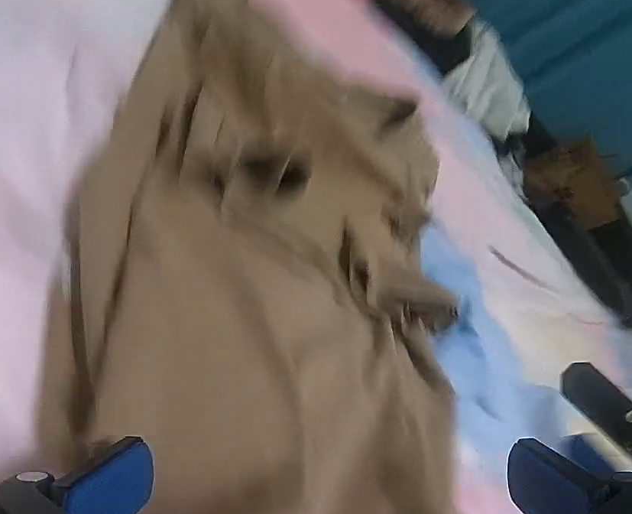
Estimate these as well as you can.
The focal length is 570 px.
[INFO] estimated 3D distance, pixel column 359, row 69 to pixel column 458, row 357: 30.8 centimeters.
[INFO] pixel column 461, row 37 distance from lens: 133.7 centimeters.
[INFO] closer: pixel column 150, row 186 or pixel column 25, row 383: Pixel column 25, row 383.
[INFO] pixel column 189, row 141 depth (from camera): 29.4 centimeters.
